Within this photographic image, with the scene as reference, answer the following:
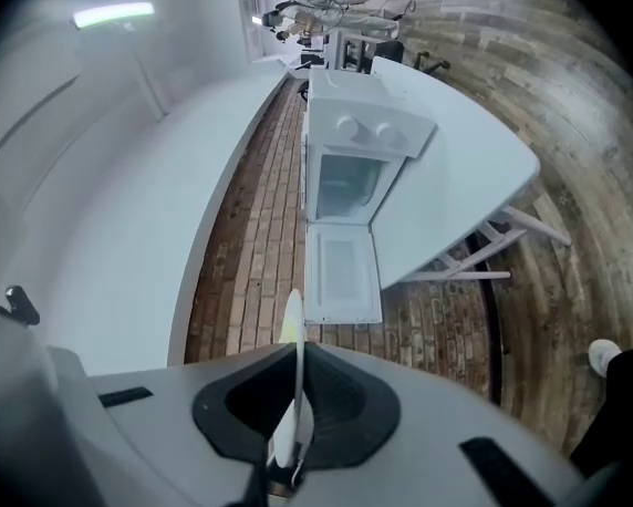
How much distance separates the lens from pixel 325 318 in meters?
0.482

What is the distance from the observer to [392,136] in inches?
11.06

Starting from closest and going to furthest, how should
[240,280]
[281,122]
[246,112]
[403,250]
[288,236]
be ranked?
[403,250], [240,280], [288,236], [246,112], [281,122]

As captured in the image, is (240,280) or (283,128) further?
(283,128)

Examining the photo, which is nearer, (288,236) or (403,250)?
(403,250)

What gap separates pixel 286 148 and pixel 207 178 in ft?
1.940

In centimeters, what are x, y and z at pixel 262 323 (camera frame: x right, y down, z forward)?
(-19.7, 26.0, 56.8)

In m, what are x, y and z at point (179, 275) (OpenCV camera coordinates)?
(-0.480, 0.071, 0.479)

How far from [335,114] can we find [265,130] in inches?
50.09

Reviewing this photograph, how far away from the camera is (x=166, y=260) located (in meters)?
0.498

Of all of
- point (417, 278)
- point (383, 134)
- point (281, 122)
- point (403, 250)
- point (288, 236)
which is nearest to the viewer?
point (383, 134)

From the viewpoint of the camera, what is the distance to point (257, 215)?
77.8 cm

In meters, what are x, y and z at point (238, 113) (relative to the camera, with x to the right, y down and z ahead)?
(-0.607, -1.145, 1.053)

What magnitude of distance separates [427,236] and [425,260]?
5.3cm

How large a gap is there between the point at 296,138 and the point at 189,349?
141.3cm

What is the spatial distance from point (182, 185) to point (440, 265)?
1191 mm

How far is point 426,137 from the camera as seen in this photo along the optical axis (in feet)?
0.907

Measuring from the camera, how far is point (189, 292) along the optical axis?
0.520 m

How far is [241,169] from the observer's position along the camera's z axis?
926 mm

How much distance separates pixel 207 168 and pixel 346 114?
2.627 feet

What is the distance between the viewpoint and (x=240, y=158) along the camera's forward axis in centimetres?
94.6

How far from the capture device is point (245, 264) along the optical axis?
0.667 meters
